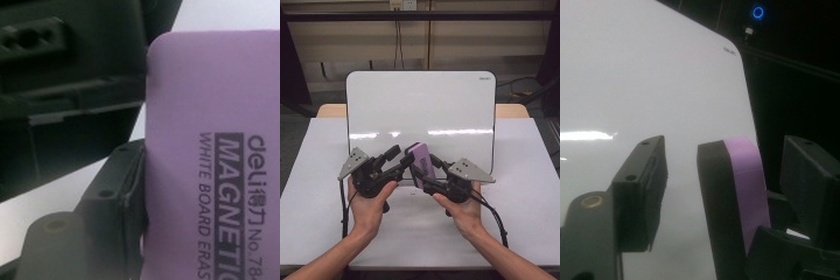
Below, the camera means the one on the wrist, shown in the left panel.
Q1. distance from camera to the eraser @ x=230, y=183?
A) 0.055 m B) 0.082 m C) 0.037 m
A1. B)

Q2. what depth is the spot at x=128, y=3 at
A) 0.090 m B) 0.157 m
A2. A)

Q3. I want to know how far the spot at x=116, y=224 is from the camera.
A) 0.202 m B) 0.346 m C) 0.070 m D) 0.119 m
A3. C)

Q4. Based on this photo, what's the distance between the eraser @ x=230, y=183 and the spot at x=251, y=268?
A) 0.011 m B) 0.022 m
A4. B)

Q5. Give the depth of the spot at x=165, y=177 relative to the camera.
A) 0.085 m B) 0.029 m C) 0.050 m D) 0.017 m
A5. A)

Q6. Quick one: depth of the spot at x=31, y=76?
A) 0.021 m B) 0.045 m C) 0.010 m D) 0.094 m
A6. D)

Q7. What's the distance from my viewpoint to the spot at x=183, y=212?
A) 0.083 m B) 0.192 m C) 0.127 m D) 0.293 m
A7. A)

